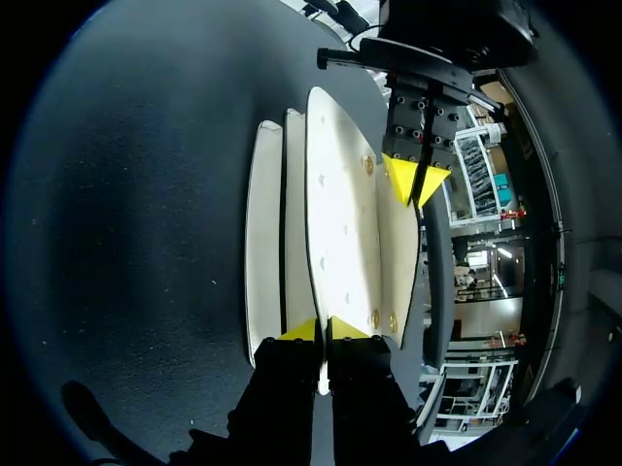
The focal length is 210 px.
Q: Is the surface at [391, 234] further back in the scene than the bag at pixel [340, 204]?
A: Yep.
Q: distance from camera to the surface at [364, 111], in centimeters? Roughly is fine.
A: 35cm.
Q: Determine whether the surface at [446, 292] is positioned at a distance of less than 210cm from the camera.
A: Yep.
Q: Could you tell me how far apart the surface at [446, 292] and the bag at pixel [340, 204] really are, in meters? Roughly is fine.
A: 1.12m.
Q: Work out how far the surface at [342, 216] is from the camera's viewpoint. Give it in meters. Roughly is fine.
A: 0.14m.
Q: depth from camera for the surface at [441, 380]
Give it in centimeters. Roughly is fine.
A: 120cm.
